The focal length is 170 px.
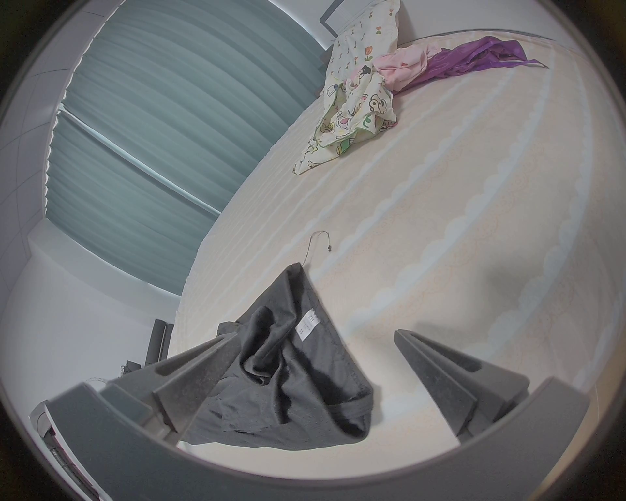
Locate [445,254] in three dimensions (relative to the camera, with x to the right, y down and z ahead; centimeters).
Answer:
(10.4, 0.3, 11.1)

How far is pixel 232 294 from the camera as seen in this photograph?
348 mm

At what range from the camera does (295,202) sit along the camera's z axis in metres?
0.333

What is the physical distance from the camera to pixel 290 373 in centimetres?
13.8

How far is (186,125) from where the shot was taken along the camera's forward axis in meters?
0.984

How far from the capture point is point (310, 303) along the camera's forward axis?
18.2cm

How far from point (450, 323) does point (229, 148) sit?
1.687 meters

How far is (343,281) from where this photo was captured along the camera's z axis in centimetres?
17.0

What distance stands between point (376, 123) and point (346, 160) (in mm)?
81

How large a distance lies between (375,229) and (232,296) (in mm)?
328

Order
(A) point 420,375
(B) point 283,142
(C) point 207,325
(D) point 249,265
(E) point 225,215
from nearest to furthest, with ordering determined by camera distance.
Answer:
(A) point 420,375
(D) point 249,265
(C) point 207,325
(B) point 283,142
(E) point 225,215

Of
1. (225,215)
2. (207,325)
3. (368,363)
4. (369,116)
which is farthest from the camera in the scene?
(225,215)

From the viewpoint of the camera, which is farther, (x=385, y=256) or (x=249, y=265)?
(x=249, y=265)

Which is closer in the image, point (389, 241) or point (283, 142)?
point (389, 241)

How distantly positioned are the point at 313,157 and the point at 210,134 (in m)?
1.393

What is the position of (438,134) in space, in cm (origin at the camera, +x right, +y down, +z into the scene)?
(16.0, -14.9, 15.6)

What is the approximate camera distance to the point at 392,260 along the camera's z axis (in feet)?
0.469

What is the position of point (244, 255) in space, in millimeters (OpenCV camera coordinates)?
(-170, 11, 403)

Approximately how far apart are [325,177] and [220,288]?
0.389 meters

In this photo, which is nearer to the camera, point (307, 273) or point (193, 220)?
point (307, 273)

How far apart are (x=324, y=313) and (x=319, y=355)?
41mm

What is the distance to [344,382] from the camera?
115 mm

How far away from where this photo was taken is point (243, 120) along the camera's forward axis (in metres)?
1.119
